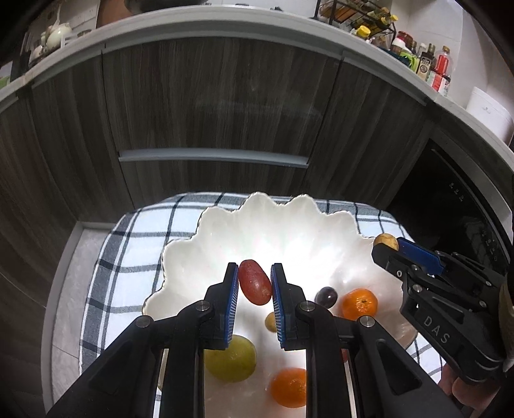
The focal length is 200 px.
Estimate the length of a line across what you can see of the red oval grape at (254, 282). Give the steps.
True span ≈ 3.0 cm
Edge pixels: (243, 260), (265, 304)
Apparent span = √((265 - 243)² + (304 - 260)²) = 49 px
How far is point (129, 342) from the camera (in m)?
0.050
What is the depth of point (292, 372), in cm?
14.2
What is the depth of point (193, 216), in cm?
28.4
